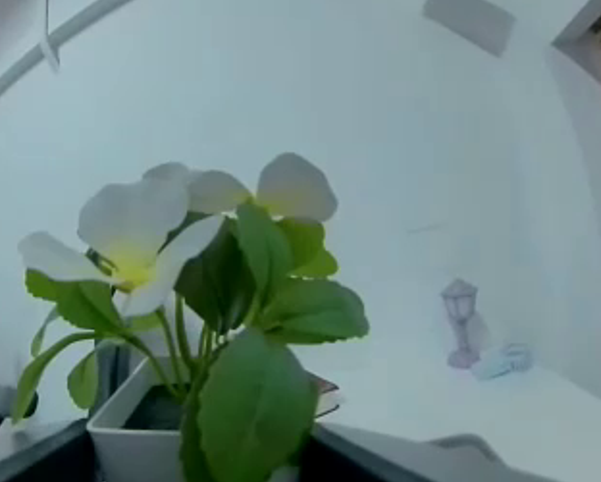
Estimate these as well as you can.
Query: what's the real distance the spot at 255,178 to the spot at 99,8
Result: 0.921 meters
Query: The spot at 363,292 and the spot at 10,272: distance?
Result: 1.263 meters
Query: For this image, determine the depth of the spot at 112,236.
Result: 0.084 meters
